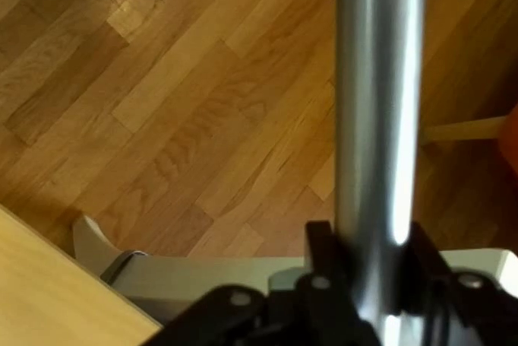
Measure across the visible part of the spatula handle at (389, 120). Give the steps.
True size ≈ 2.1 cm
Opposite edges: (336, 120), (419, 121)
Apparent size = √((419 - 336)² + (121 - 120)²) = 83 px
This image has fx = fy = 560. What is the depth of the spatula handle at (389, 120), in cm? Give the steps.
Depth = focal length × true size / apparent size = 560 × 2.1 / 83 = 14.2 cm
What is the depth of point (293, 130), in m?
1.15
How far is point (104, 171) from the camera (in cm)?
98.2
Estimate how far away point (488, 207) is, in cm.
143.1
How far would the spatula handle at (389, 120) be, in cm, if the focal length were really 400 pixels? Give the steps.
Depth = focal length × true size / apparent size = 400 × 2.1 / 83 = 10.1 cm
